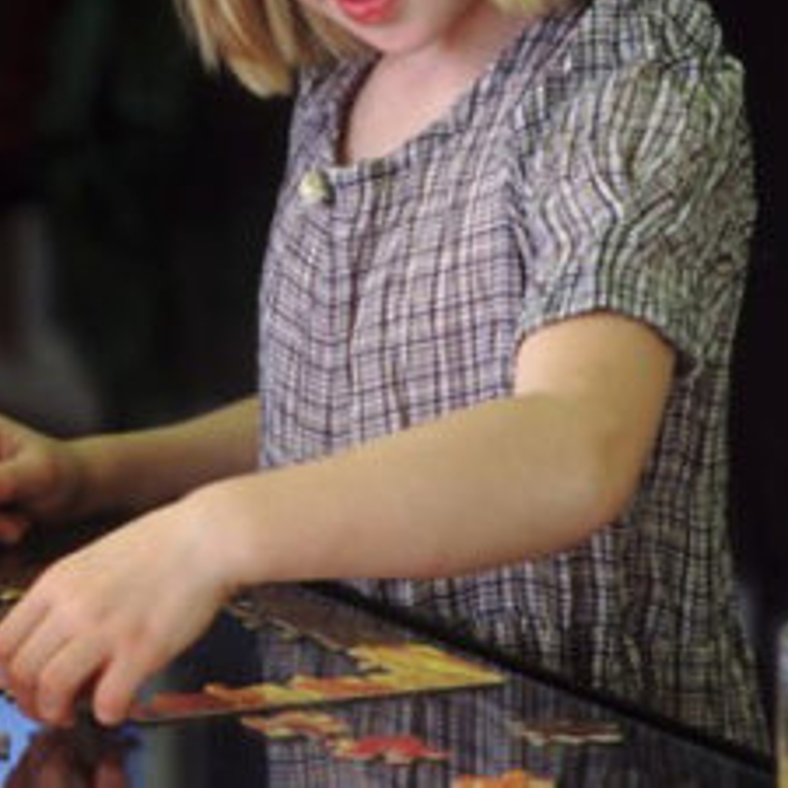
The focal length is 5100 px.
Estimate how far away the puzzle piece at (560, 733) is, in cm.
174.4
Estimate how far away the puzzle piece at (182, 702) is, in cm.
178.3
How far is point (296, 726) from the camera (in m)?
1.76
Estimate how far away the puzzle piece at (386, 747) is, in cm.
172.7
